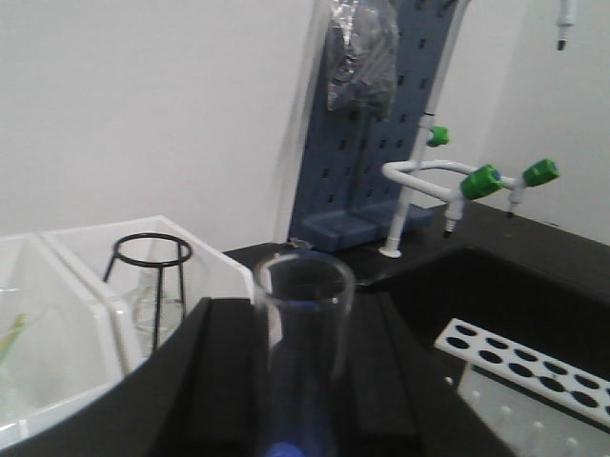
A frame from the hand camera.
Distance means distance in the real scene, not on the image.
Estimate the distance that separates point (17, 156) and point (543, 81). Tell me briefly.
roughly 1339 mm
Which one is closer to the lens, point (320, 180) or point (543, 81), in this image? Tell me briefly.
Should be point (320, 180).
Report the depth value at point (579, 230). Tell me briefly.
Maybe 1336 mm.
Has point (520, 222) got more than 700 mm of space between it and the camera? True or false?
True
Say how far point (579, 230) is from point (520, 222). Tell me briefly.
Looks like 162 mm.
